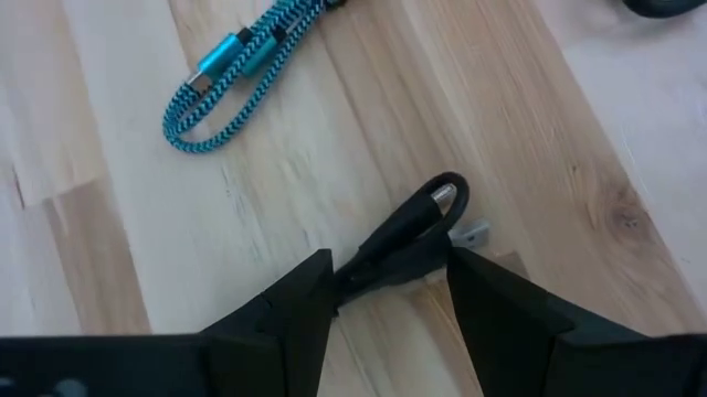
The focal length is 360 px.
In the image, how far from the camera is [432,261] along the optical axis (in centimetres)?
11.6

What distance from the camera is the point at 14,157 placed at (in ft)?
0.48

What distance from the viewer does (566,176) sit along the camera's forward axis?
0.12m

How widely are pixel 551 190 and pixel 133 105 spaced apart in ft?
0.53

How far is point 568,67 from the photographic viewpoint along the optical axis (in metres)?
0.13

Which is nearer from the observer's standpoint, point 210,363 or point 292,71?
point 210,363

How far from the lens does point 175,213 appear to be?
0.14 meters

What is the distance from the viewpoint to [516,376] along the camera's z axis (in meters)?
0.07

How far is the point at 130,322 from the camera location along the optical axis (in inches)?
5.16

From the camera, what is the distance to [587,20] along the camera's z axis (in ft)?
0.42

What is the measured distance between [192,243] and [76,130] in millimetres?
71

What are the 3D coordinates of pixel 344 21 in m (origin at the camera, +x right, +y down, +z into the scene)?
(-0.005, -0.070, 0.138)

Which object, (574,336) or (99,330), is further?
(99,330)

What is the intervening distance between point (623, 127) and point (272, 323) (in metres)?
0.13

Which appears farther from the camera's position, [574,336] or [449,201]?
[449,201]

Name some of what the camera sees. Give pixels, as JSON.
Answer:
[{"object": "black cable", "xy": [403, 234]}]

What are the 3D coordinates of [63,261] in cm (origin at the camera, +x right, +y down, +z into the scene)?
(-11.4, 2.3, 13.8)

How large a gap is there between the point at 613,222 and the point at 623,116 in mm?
37
